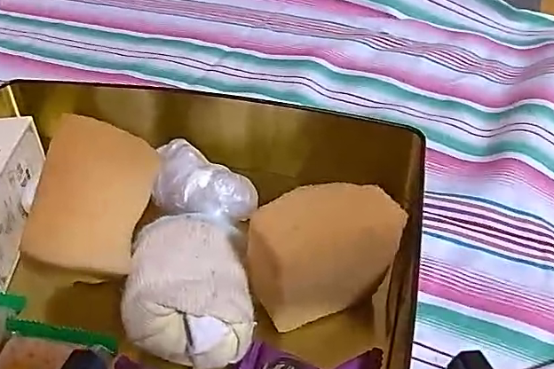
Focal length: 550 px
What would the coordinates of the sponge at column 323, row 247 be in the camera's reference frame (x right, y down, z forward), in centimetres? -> (2.0, 1.6, 21.6)
